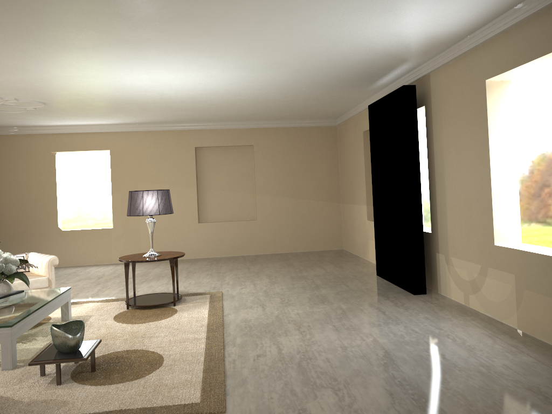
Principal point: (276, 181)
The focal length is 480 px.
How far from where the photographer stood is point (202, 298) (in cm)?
507

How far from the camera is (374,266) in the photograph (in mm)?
6651

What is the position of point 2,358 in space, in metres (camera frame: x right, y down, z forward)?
(-1.82, 1.18, 3.19)

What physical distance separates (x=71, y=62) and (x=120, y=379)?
2.82m

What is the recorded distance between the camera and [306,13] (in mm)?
3364

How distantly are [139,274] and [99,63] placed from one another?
3.51 m

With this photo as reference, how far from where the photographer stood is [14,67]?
4401mm

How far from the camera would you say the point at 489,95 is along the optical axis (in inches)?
153

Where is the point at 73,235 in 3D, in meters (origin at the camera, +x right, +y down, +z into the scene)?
(-3.44, 0.91, 8.08)

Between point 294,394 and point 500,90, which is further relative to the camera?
point 500,90

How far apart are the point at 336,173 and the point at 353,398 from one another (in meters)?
6.26

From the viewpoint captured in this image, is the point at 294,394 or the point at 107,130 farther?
the point at 107,130

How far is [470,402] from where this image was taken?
96.5 inches

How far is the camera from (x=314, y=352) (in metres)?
3.29

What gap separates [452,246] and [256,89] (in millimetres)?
2876

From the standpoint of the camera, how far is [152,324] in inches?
163

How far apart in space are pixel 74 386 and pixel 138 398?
1.63 feet

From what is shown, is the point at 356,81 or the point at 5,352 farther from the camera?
the point at 356,81

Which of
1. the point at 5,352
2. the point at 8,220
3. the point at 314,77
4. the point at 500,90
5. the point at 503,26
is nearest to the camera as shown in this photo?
the point at 5,352

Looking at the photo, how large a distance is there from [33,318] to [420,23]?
12.1 ft

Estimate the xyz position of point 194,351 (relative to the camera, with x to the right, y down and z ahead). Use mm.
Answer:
(-579, 1212, 3407)

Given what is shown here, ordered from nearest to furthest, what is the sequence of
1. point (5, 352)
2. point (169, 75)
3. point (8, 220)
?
point (5, 352)
point (169, 75)
point (8, 220)

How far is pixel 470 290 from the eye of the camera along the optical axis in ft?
13.9
